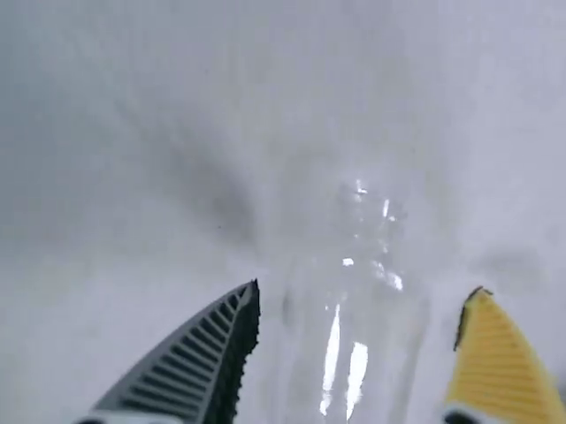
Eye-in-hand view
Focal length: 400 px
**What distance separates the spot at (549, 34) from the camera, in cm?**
11.4 centimeters

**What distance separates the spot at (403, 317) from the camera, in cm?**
14.5 centimeters

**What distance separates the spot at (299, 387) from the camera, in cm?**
15.3 centimeters

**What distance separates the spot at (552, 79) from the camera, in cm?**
11.9 centimeters

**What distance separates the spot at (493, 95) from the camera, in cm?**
11.9 centimeters

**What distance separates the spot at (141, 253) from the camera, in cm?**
13.0 centimeters

